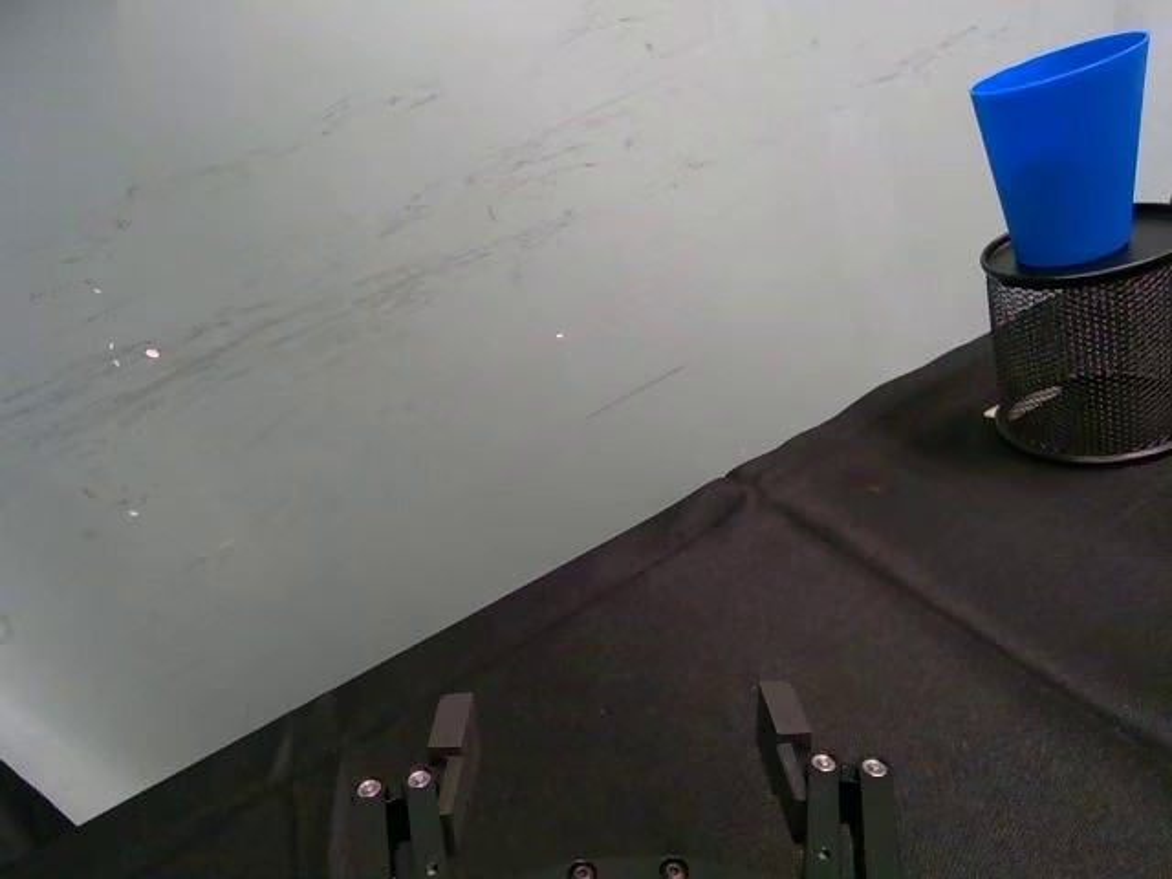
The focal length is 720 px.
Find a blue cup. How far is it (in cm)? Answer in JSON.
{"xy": [1066, 149], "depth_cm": 29.0}
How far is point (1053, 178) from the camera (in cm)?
29.8
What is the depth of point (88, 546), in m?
0.596
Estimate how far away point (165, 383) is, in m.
0.583
